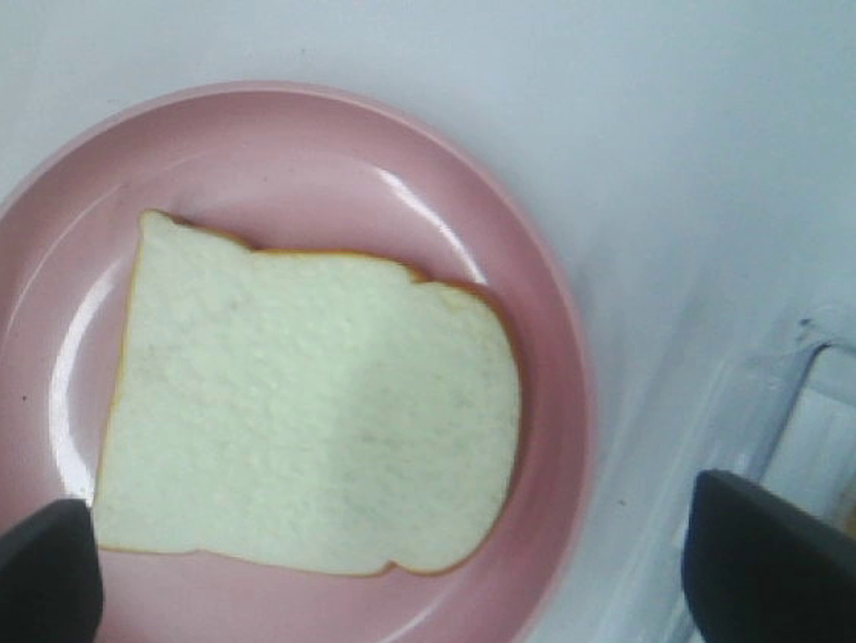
Before grasping the bread, should you move the gripper right? Answer yes or no.
no
tcp to the bread along the approach axis, how far
Measure in inches.
4.7 inches
